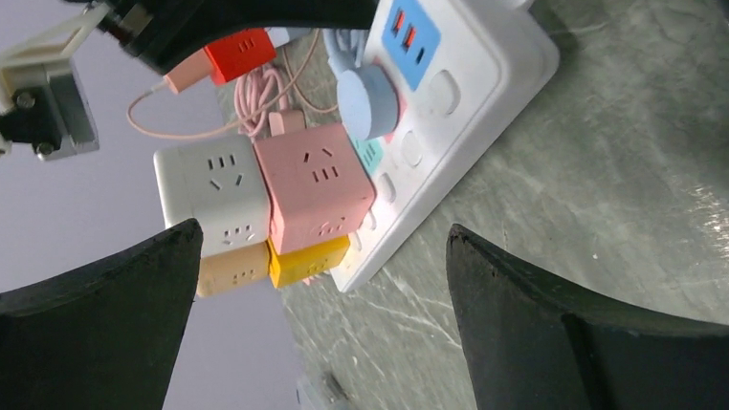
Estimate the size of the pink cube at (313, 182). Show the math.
Physical size: about 7.3 cm
Endpoints: (300, 131), (329, 240)
Size in pixels = sqrt((329 - 300)^2 + (240 - 131)^2) = 113 px
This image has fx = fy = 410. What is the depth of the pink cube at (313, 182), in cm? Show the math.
Distance from the camera = focal length * physical size / size in pixels = 410 * 7.3 / 113 = 26.5 cm
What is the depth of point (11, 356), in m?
0.064
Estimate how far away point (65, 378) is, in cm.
7.6
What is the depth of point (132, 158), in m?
0.736
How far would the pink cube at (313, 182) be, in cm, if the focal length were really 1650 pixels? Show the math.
Distance from the camera = focal length * physical size / size in pixels = 1650 * 7.3 / 113 = 106.6 cm
